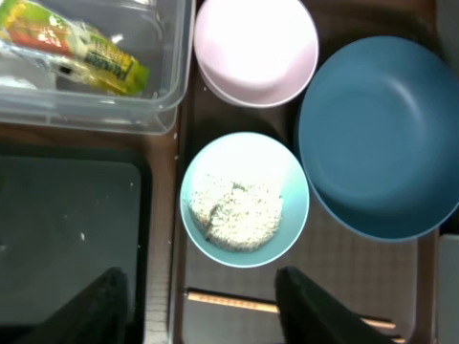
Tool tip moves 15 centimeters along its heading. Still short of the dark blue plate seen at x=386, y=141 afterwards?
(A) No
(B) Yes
B
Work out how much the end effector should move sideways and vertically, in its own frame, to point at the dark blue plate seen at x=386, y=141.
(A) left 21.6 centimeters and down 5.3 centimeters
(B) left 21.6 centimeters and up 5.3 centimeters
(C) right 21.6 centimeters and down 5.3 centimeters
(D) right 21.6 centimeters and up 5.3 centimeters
C
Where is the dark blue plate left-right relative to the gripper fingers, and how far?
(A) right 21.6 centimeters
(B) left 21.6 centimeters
A
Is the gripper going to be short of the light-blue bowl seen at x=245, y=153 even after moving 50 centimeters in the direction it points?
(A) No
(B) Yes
A
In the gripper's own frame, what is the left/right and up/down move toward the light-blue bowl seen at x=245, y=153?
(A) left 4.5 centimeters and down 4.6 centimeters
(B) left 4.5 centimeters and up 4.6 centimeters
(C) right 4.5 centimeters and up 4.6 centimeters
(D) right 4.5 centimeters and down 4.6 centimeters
D
